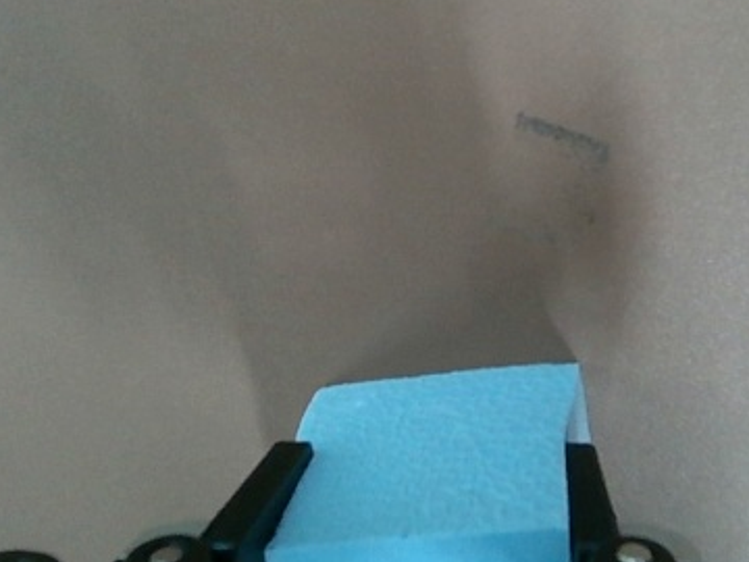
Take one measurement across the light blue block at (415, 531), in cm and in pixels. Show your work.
True span ≈ 4.6 cm
Edges: (277, 531), (566, 531)
Span in pixels = 566 - 277 = 289 px
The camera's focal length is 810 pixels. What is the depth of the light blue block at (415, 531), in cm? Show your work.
Depth = focal length · true span / span in pixels = 810 · 4.6 / 289 = 12.9 cm
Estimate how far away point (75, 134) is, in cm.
17.5
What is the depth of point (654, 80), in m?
0.159
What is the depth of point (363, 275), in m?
0.176
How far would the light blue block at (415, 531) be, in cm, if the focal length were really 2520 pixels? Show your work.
Depth = focal length · true span / span in pixels = 2520 · 4.6 / 289 = 40.1 cm
